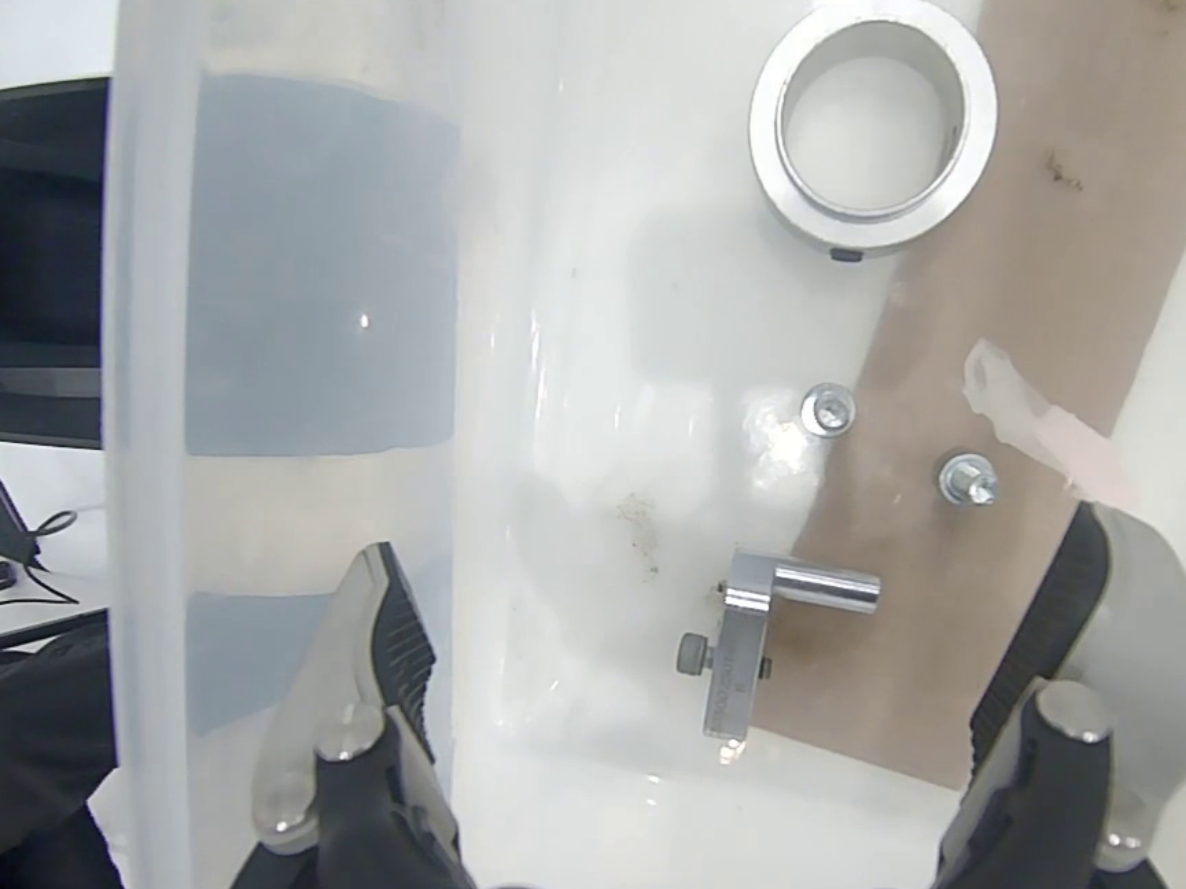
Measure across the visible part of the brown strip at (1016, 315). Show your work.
Real span ~ 5.8 cm
Endpoints: (898, 276), (1140, 356)
Span in the image = sqrt((1140 - 898)**2 + (356 - 276)**2) = 255 px
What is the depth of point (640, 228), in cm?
15.4
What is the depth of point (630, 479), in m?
0.166
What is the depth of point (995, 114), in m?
0.131
